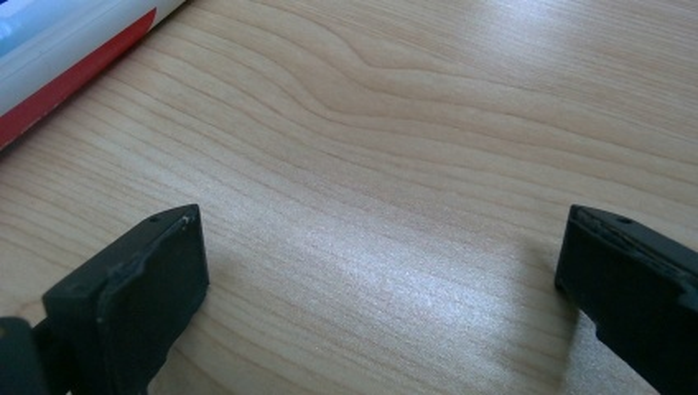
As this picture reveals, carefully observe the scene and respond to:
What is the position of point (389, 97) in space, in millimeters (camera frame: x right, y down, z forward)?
(15, -35, 127)

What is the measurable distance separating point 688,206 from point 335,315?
0.367ft

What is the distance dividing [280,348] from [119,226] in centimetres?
6.1

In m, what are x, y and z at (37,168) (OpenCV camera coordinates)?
(-0.101, -0.009, 0.115)

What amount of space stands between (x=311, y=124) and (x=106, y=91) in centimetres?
7.7

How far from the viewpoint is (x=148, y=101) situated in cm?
12.7

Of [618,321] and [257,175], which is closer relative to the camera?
[618,321]

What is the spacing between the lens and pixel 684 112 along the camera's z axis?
124 mm

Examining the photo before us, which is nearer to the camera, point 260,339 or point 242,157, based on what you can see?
point 260,339

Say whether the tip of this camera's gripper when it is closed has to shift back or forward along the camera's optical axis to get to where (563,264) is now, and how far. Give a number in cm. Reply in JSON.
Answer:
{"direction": "back", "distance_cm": 3.0}

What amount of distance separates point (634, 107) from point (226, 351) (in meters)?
0.15

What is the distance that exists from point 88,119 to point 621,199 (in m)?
0.18

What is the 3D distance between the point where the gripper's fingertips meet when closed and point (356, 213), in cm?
0.8

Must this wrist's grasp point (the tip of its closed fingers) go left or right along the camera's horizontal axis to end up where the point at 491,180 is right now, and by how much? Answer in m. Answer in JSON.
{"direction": "right", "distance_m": 0.036}

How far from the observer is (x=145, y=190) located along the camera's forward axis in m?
0.11

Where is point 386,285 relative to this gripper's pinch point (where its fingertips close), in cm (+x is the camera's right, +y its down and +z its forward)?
(0.2, 1.8, -1.4)

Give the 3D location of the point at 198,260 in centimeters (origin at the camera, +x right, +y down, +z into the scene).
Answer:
(-3.4, 1.4, 8.1)

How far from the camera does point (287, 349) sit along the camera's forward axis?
0.300 feet

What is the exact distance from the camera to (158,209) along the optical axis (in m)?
0.11

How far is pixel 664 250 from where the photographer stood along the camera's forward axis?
60 mm

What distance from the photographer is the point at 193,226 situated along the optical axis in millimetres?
79

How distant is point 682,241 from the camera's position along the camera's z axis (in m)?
0.10

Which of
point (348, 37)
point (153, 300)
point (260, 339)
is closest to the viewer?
point (153, 300)

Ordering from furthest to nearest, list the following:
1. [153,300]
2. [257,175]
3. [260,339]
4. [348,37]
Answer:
1. [348,37]
2. [257,175]
3. [260,339]
4. [153,300]

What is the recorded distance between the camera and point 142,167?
115 millimetres

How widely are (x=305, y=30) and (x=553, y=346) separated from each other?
0.445 feet

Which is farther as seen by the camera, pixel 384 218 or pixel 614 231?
pixel 384 218
